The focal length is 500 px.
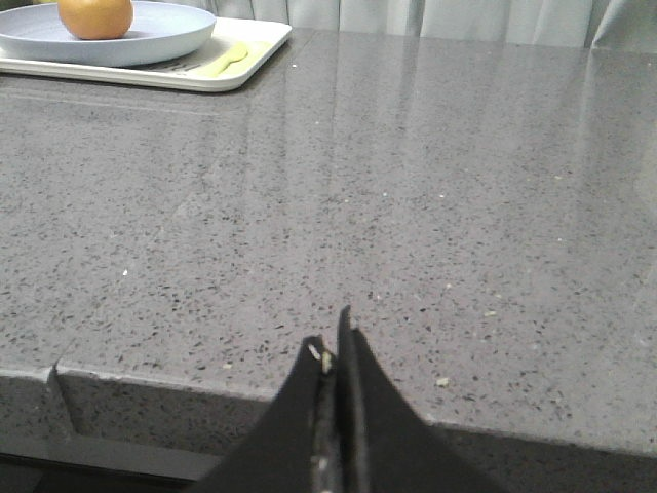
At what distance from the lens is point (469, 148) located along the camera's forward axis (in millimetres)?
370

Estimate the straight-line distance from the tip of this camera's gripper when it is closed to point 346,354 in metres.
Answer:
0.018

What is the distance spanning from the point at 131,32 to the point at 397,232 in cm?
49.4

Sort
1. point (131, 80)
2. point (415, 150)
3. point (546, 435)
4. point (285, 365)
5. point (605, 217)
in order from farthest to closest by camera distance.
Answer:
point (131, 80) → point (415, 150) → point (605, 217) → point (285, 365) → point (546, 435)

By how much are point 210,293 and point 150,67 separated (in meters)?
0.358

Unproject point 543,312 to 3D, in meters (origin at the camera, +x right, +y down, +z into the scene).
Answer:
(0.094, 0.034, 0.219)

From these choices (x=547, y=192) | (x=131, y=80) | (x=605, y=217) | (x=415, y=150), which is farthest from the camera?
(x=131, y=80)

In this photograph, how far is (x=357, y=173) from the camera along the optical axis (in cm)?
32.8

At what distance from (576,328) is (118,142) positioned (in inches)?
11.83

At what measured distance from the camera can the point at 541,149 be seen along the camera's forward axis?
0.374m

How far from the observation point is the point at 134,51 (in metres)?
0.463

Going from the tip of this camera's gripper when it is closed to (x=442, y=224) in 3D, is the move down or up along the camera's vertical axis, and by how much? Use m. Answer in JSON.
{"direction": "up", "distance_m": 0.038}

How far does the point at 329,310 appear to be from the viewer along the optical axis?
21.5cm

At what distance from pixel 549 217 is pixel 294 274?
0.155 metres

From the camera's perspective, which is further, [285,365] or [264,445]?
[285,365]

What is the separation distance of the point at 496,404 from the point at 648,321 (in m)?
0.091

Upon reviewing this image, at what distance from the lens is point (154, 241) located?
0.826ft

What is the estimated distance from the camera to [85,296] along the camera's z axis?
0.216 m

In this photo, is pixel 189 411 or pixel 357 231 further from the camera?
pixel 357 231

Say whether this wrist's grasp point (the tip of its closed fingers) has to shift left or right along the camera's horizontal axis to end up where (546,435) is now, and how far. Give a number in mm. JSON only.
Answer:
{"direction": "right", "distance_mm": 70}

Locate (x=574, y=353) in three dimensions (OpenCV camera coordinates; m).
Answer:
(0.098, 0.047, 0.200)

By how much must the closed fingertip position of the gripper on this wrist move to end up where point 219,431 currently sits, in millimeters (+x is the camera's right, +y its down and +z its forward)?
(-42, 40, 69)

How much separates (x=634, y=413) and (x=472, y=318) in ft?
0.211

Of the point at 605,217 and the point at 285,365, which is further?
the point at 605,217

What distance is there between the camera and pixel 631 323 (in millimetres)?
216

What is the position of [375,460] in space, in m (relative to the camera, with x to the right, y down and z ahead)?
(0.007, 0.030, 0.067)

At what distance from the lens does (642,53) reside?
65.5 centimetres
